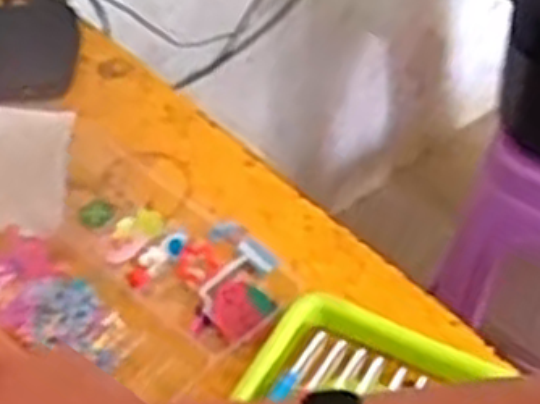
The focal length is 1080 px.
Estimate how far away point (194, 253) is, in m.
0.721
